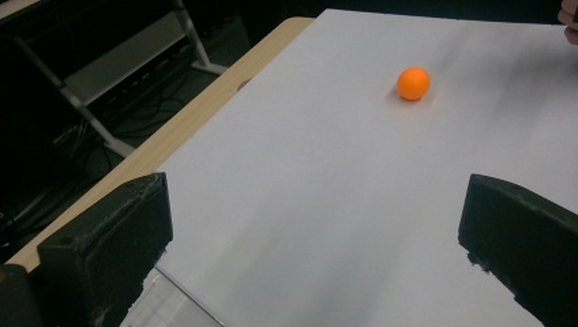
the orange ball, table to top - 0.038 metres
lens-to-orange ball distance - 0.365 metres
